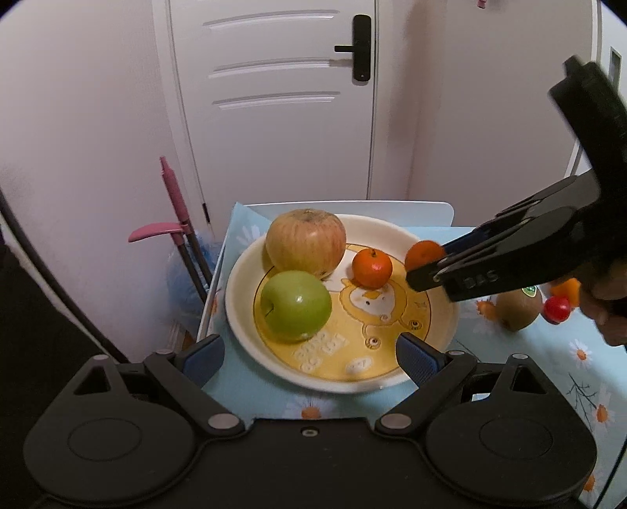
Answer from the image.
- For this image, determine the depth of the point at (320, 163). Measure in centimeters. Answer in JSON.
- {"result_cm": 118.8}
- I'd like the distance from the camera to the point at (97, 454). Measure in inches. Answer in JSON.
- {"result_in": 1.6}
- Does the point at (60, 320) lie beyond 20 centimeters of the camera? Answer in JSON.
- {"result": true}
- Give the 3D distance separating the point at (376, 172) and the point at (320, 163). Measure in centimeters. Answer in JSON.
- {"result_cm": 25.1}
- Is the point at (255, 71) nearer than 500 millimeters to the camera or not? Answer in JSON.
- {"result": false}
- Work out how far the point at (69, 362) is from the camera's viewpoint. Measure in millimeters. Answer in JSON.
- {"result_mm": 319}
